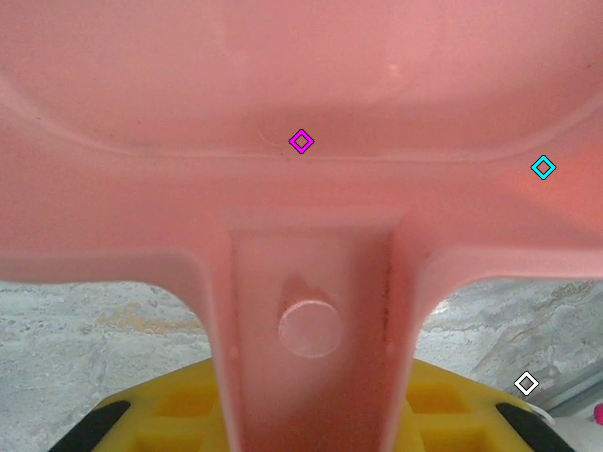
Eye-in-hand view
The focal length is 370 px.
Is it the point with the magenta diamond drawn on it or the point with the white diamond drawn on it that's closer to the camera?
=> the point with the magenta diamond drawn on it
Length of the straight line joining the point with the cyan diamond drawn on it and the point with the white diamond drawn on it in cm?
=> around 37.1 cm
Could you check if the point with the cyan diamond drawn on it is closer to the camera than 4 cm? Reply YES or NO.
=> NO
